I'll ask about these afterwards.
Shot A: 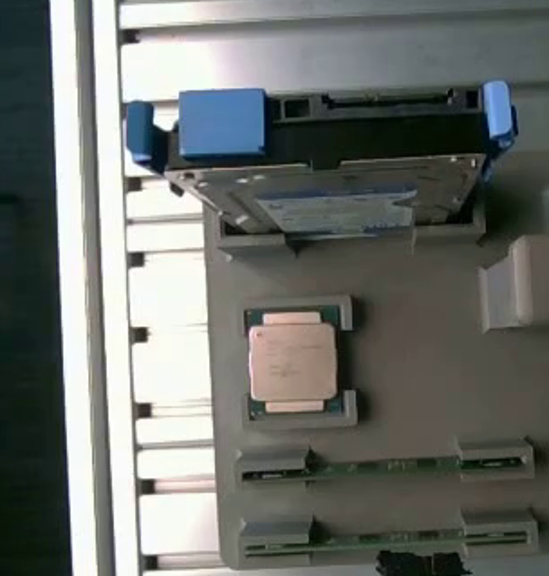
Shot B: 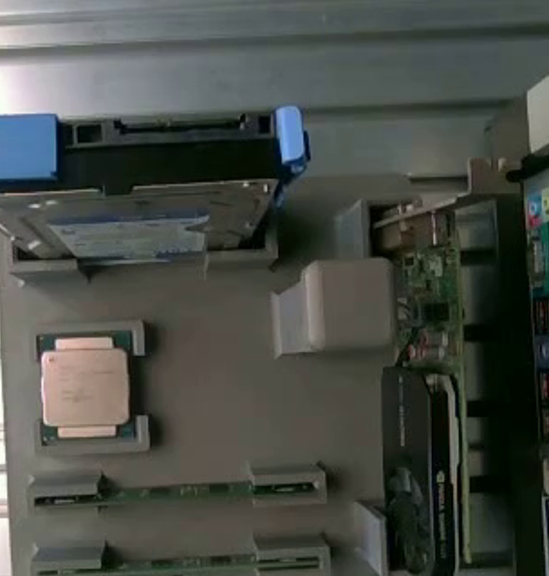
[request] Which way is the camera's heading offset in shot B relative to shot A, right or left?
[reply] Right
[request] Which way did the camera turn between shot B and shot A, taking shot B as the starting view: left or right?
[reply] Left
